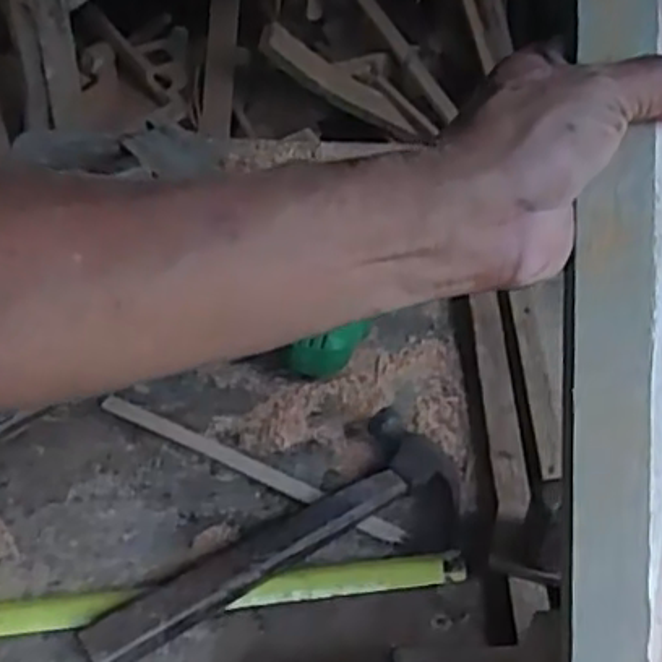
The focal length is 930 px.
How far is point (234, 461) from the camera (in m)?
0.65
